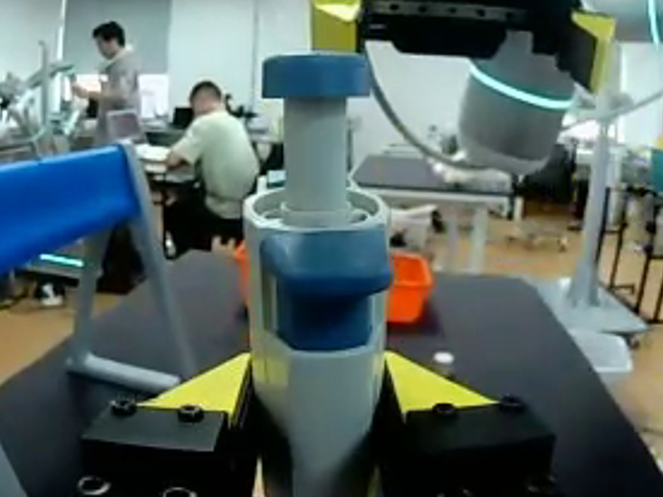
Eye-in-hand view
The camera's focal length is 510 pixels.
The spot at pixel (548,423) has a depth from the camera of 0.502 metres.
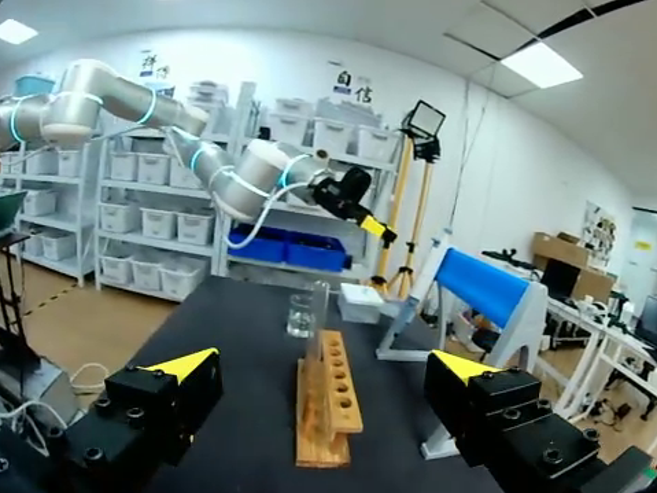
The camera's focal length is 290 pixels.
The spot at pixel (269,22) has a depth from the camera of 2.078 metres.
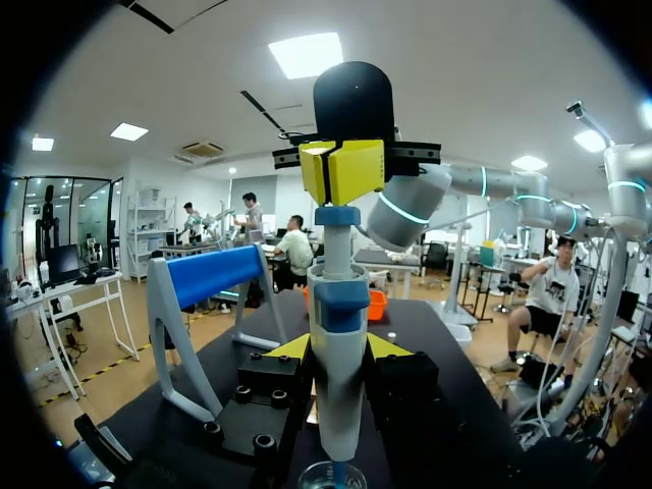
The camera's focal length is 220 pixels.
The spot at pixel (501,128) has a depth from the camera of 1.970 metres.
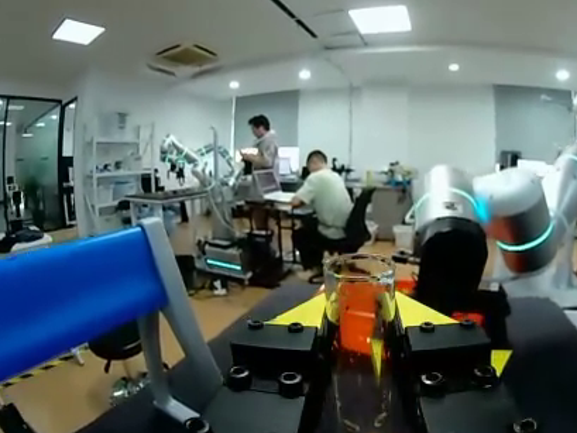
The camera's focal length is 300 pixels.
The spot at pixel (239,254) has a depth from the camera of 2.602 metres.
